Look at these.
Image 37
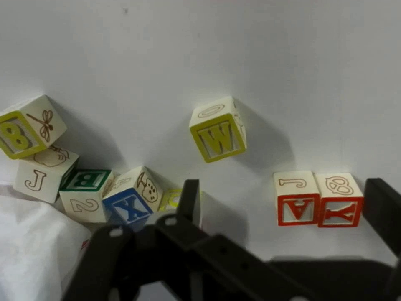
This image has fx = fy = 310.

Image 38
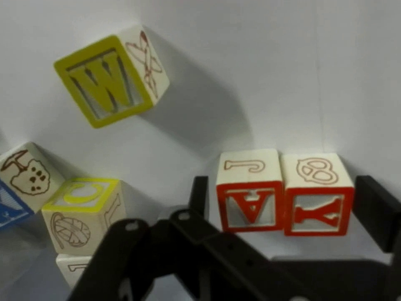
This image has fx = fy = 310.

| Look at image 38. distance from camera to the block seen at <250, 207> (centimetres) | 14 |
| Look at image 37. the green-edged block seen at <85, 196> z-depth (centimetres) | 23 |
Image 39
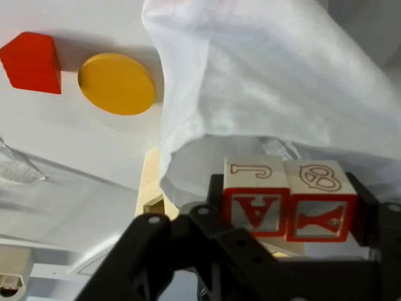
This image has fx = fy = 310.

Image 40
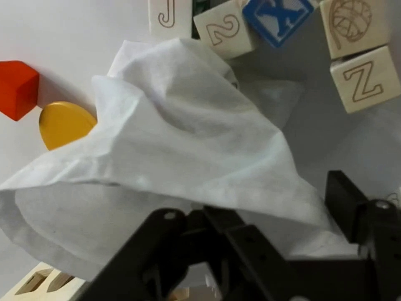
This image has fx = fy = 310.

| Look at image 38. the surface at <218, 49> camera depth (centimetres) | 14 |
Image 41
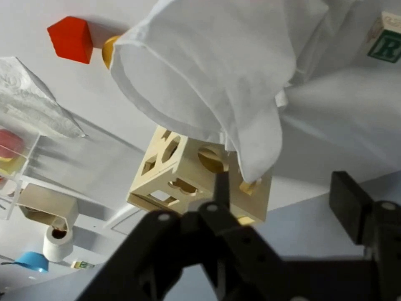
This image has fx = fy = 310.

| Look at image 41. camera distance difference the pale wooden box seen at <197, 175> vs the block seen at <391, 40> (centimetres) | 8 |
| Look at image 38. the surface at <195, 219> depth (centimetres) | 12 |
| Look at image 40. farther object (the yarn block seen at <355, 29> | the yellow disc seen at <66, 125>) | yellow disc |
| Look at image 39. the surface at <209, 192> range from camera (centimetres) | 14 |
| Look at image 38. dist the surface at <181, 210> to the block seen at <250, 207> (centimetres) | 4 |
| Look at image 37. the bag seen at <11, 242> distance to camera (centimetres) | 21 |
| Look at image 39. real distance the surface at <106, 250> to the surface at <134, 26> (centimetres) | 56 |
